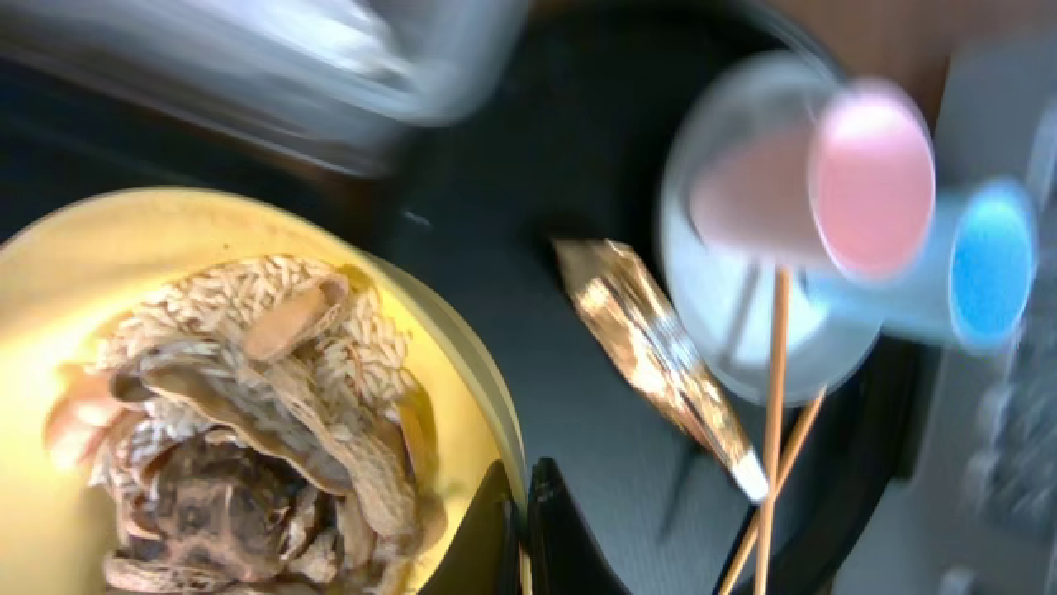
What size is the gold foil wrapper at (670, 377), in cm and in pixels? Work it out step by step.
True size ~ 13.9 cm
Edges: (578, 240), (731, 468)
Size in pixels = sqrt((731 - 578)**2 + (468 - 240)**2) = 275 px
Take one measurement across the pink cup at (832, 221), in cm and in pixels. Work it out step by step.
True size ~ 7.3 cm
Edges: (784, 124), (862, 280)
Size in pixels = sqrt((862 - 784)**2 + (280 - 124)**2) = 174 px
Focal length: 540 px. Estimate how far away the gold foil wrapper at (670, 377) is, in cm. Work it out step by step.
Depth = focal length * true size / size in pixels = 540 * 13.9 / 275 = 27.3 cm
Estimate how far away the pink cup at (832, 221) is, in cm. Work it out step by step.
Depth = focal length * true size / size in pixels = 540 * 7.3 / 174 = 22.7 cm
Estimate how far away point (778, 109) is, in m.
0.310
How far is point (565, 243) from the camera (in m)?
0.253
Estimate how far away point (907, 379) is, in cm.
35.9
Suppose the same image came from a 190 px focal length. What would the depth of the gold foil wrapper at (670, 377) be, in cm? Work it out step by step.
Depth = focal length * true size / size in pixels = 190 * 13.9 / 275 = 9.6 cm
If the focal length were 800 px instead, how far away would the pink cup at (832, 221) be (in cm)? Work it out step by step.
Depth = focal length * true size / size in pixels = 800 * 7.3 / 174 = 33.6 cm
